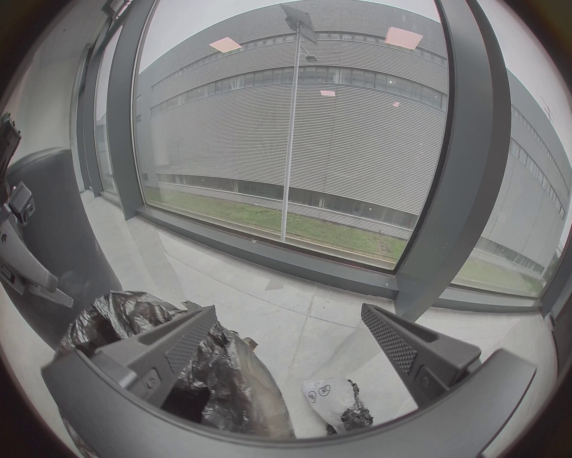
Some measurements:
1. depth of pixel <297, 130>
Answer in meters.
0.377 meters.
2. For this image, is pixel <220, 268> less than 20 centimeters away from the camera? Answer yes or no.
No
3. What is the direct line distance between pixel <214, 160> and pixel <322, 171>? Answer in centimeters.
That's roughly 38.0 centimeters.
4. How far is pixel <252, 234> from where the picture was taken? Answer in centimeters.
Around 58.5 centimeters.
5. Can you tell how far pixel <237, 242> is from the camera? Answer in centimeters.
Approximately 55.5 centimeters.
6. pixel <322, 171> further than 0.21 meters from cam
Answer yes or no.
Yes
